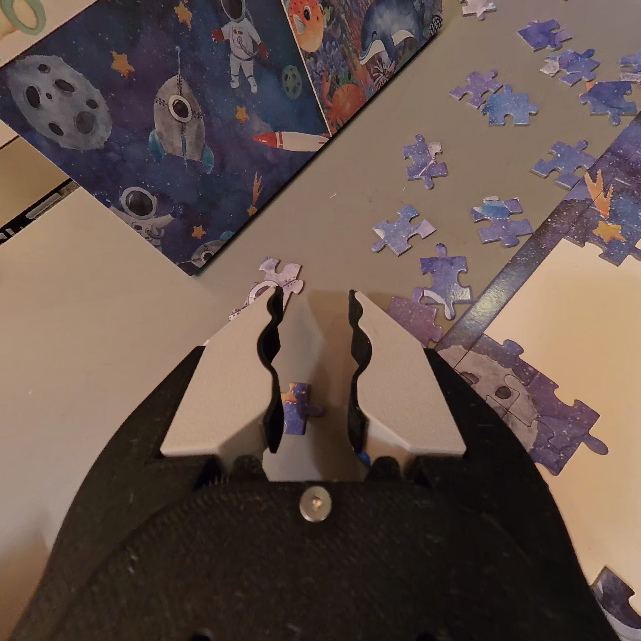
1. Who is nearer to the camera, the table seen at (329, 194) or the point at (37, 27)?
the point at (37, 27)
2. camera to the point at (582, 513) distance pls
122 mm
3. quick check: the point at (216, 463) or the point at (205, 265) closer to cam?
the point at (216, 463)
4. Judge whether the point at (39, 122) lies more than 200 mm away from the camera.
no
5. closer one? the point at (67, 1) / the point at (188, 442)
the point at (188, 442)
